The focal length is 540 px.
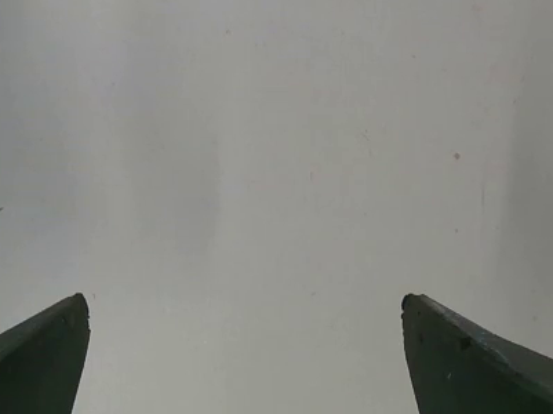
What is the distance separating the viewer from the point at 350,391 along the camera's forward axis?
1.068ft

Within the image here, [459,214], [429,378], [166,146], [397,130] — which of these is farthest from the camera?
[459,214]

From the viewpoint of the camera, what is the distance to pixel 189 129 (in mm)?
260

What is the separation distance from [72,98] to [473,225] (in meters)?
0.257

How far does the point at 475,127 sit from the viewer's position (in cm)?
34.7

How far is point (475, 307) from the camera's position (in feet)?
1.206

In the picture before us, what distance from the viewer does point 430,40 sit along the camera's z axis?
32.3cm

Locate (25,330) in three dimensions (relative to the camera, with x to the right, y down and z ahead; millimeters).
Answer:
(-55, 27, 113)

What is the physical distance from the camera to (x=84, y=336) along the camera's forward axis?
5.76 inches

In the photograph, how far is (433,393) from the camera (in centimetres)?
12.3

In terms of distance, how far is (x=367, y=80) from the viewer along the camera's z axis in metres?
0.305

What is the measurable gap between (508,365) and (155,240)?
0.192 metres

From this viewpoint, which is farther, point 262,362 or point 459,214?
point 459,214

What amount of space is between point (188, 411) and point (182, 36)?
0.189 meters

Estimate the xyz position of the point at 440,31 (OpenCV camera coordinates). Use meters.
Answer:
(0.095, -0.102, 0.325)

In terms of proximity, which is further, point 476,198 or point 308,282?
point 476,198

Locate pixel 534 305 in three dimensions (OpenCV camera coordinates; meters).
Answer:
(0.188, 0.072, 0.396)

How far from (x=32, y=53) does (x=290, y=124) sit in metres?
0.127

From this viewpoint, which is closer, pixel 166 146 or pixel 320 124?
pixel 166 146

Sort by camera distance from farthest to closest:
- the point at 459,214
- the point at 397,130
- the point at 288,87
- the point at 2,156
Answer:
the point at 459,214 → the point at 397,130 → the point at 288,87 → the point at 2,156

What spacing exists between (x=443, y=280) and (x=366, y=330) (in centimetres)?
6.5

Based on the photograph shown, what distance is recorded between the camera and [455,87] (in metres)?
0.336

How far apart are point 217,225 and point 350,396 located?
142mm
